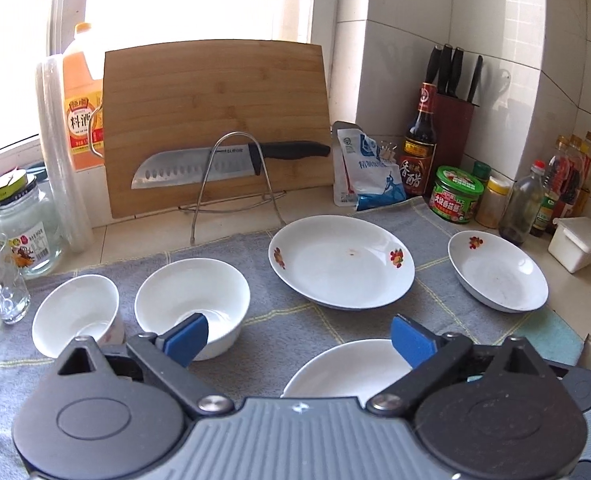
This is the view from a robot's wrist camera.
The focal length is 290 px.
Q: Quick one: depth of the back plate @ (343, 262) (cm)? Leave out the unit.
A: 39.6
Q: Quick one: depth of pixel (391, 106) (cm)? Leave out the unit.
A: 57.5
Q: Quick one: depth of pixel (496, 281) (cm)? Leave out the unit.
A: 37.4
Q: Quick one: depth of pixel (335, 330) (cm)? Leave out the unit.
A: 30.4
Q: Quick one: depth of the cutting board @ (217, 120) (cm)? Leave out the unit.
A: 39.6
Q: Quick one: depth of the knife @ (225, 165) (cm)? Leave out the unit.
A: 40.8
